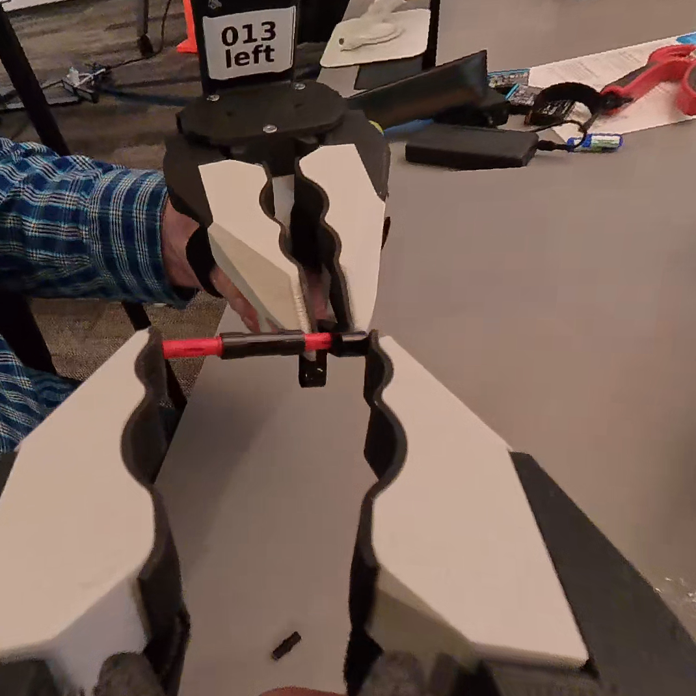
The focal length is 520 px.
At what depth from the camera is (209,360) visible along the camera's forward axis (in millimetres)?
417

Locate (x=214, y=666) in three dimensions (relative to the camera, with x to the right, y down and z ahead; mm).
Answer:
(-71, 168, 256)

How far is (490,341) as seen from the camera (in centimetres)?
41.1

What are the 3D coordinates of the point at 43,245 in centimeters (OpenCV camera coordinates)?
(-22.8, -7.5, 36.6)

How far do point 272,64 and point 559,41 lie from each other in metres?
0.733

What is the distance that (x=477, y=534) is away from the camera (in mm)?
78

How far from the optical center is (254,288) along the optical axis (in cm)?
17.1

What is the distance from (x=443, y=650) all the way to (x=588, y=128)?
0.678 meters

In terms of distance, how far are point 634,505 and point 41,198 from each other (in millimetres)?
433

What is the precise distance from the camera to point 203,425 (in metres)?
0.371

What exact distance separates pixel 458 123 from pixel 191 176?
0.550 metres

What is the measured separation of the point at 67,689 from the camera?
57 millimetres

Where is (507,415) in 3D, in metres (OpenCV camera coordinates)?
(0.100, 0.047, 0.362)

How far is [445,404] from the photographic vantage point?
10.7cm

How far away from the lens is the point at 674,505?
0.313m

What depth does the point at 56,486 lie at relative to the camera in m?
0.075
